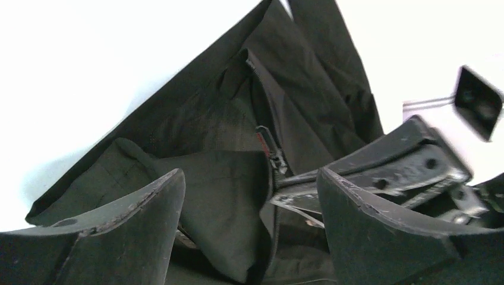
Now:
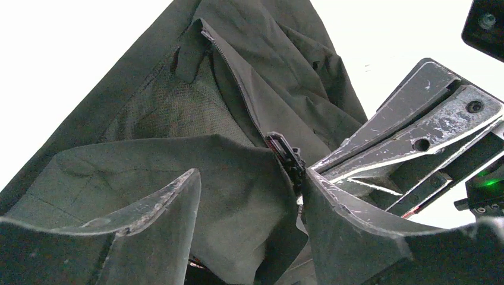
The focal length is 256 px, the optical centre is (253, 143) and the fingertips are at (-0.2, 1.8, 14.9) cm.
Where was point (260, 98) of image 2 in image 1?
[287, 121]
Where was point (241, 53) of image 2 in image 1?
[278, 79]
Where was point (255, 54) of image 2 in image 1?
[291, 81]
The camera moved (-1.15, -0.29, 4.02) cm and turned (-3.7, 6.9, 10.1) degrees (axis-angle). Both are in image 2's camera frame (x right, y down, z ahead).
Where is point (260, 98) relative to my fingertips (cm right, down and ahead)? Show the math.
Match in image 1: (287, 121)
Lens distortion: small, but the point shifts too little to triangulate reliably
Depth ~ 31.8 cm
Right of the camera = (x - centre x) * depth / focal length = (260 - 253) * 31.8 / 256 = 0.9 cm
Down from the camera = (y - centre y) * depth / focal length = (98 - 143) * 31.8 / 256 = -5.6 cm
Offset = (right, down, depth) - fingertips = (0.9, -5.6, 31.8) - (-0.2, 1.8, 14.9) = (1.1, -7.4, 16.9) cm
Between the fingers? no
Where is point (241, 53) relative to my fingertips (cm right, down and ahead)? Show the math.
Match in image 1: (278, 79)
Lens distortion: small
Corrected for the turn = (278, 79) rotated by (3.7, -6.9, -10.1) degrees = (234, 61)
Parallax in y = 61 - 53 = 8 px, too small to triangulate
Depth ~ 34.3 cm
Right of the camera = (x - centre x) * depth / focal length = (241 - 253) * 34.3 / 256 = -1.6 cm
Down from the camera = (y - centre y) * depth / focal length = (53 - 143) * 34.3 / 256 = -12.1 cm
Offset = (right, down, depth) - fingertips = (-1.6, -12.1, 34.3) - (-0.2, 1.8, 14.9) = (-1.4, -13.9, 19.4) cm
Between the fingers? no
